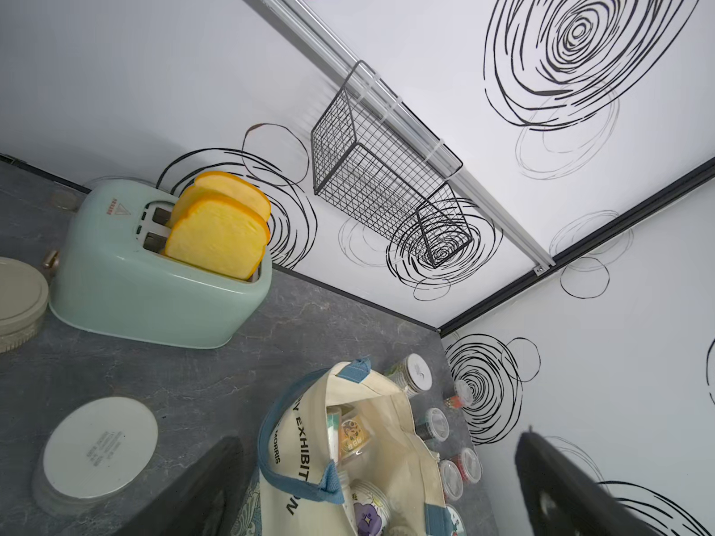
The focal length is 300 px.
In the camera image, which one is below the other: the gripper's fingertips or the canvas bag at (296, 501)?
the canvas bag at (296, 501)
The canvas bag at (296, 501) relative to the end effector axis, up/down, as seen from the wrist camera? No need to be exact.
down 28 cm
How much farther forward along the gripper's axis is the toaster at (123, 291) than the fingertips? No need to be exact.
24 cm
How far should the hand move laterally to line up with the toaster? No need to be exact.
left 29 cm
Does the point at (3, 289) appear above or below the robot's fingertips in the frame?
above
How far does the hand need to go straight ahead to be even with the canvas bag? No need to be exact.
13 cm
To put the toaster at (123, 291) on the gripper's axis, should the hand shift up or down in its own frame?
down
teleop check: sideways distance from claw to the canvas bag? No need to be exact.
left 9 cm
